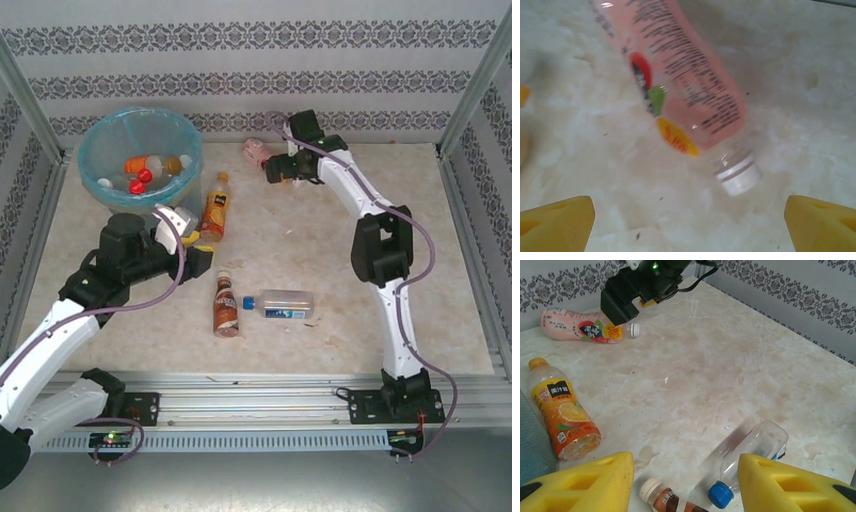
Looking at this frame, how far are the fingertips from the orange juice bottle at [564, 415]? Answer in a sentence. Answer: The orange juice bottle at [564, 415] lies roughly 27.1 cm from the fingertips.
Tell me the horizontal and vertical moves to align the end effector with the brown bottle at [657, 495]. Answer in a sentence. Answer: In the plane normal to the approach direction, the tool must move to align with the brown bottle at [657, 495] by 3.7 cm to the left and 17.6 cm down.
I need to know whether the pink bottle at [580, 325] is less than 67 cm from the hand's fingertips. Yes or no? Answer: yes
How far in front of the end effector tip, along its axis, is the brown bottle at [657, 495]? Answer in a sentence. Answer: The brown bottle at [657, 495] lies ahead of the gripper tips, along the gripper axis, by 11.2 cm.
